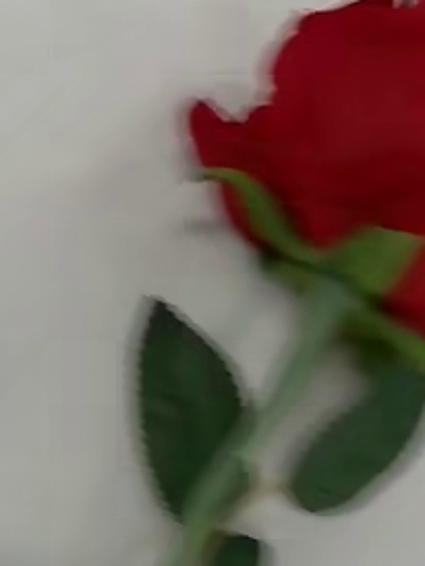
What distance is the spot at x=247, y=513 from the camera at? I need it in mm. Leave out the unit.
224

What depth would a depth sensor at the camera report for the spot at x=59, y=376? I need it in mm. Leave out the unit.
205

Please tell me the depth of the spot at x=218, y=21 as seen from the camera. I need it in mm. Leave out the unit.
231

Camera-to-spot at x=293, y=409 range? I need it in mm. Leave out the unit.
231

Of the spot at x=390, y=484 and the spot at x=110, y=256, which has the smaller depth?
spot at x=110, y=256

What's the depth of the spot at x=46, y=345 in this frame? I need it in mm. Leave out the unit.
204

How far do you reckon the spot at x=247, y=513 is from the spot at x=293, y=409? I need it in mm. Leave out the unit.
32

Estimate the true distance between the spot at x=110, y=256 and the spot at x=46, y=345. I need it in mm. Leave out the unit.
28

